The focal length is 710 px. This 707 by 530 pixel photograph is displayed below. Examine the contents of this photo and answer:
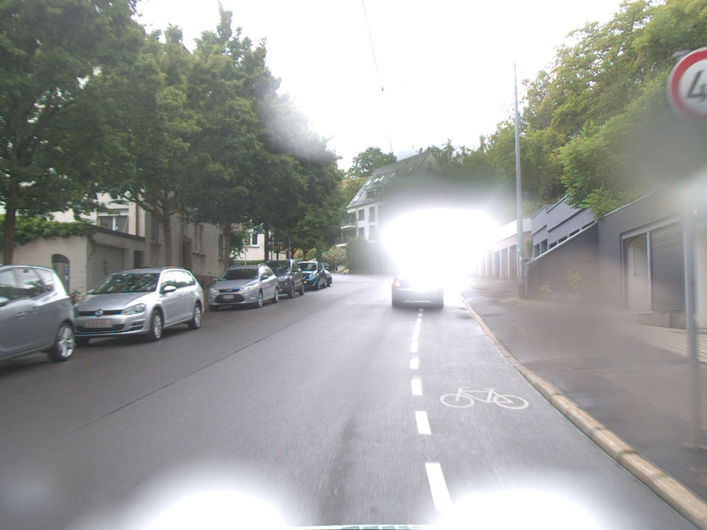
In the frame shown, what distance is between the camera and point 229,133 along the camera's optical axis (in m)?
24.3

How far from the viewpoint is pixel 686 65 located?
5714 millimetres

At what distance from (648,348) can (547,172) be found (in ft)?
152

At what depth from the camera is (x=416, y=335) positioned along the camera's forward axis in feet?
48.8

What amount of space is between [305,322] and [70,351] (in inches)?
262

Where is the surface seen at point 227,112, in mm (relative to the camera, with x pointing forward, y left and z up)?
(24000, 4219, 4895)

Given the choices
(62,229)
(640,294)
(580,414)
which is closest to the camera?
(580,414)

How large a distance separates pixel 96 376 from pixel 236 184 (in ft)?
63.2

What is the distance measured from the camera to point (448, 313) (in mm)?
21097

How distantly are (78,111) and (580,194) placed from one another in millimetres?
19041

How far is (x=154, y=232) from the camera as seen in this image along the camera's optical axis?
32.9m

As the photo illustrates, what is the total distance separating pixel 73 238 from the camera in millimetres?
26082

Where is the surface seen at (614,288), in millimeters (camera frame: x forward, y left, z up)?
(24528, -9013, -760)

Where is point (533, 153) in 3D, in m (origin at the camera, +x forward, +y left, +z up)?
(56.69, -14.36, 8.44)

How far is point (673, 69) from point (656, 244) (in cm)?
1632

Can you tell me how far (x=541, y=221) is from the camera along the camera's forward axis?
138ft

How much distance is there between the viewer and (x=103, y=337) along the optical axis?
46.7 feet

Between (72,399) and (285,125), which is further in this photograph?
(285,125)

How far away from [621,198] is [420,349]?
17150 millimetres

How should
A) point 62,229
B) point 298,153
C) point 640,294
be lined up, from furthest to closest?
point 298,153 → point 62,229 → point 640,294

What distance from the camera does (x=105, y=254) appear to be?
91.9 ft

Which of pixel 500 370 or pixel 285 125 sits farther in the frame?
pixel 285 125
